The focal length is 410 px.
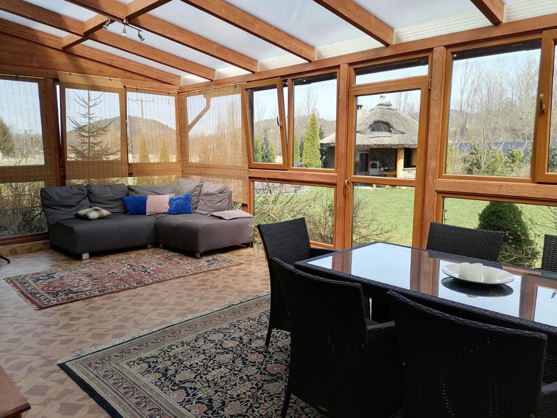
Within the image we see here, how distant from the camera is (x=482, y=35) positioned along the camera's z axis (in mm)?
3725

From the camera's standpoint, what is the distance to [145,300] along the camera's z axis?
3.95m

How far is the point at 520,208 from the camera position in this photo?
3795mm

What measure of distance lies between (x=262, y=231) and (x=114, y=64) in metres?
5.18

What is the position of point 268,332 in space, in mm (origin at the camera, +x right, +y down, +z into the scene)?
(-67, 873, 2939)

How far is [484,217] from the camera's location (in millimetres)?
3990

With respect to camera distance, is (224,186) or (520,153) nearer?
(520,153)

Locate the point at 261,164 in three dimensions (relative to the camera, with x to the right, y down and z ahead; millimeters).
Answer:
(-259, -658, 6160)

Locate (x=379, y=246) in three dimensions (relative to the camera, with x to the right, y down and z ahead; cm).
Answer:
(71, 27, 292)

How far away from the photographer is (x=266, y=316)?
139 inches

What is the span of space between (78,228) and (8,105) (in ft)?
6.94

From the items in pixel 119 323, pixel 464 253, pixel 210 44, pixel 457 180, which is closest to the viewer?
pixel 464 253

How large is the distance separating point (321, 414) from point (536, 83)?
3.23m

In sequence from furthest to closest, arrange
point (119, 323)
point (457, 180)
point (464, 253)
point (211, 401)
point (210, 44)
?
point (210, 44) → point (457, 180) → point (119, 323) → point (464, 253) → point (211, 401)

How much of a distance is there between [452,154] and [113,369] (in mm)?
3538

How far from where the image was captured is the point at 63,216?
231 inches

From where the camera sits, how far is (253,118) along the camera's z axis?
20.5 feet

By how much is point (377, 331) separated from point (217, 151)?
5.37 m

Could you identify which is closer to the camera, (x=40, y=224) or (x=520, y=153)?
(x=520, y=153)

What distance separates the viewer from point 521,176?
12.2 ft

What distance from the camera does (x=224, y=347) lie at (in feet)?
9.84

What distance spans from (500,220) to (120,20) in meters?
4.45

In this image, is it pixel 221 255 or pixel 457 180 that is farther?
pixel 221 255
